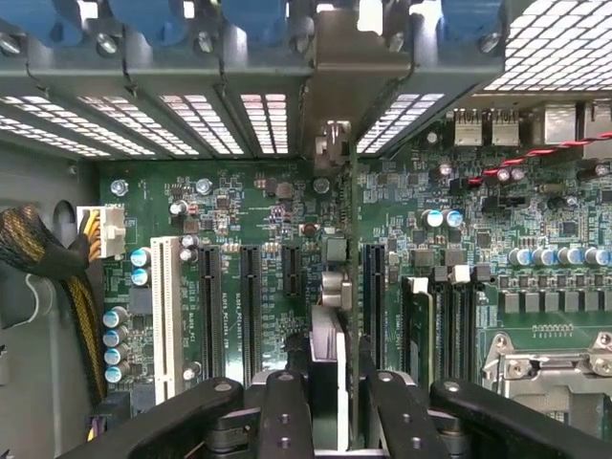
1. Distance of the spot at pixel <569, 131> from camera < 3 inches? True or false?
False.
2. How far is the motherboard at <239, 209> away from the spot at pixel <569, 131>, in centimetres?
Somewhere around 15.5 centimetres.
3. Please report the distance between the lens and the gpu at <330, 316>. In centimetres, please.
Maybe 13.8 centimetres.
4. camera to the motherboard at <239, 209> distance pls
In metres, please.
Maybe 0.188 metres.
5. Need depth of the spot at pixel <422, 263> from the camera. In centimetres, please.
18.6 centimetres or so.
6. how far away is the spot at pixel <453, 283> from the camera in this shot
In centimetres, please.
Roughly 17.9 centimetres from the viewpoint.
